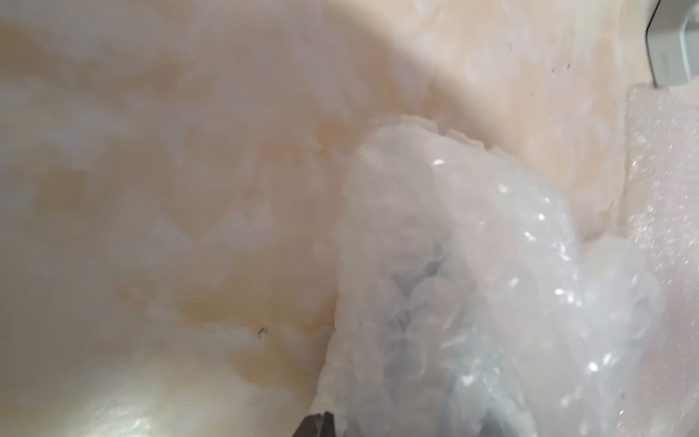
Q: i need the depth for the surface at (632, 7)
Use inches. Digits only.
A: 11.1
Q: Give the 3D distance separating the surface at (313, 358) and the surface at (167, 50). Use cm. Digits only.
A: 9.9
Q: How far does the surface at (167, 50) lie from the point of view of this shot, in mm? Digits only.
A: 115
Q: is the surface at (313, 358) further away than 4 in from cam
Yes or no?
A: yes
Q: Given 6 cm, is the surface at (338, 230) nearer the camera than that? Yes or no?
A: no
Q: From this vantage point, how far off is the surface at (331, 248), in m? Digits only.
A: 0.150
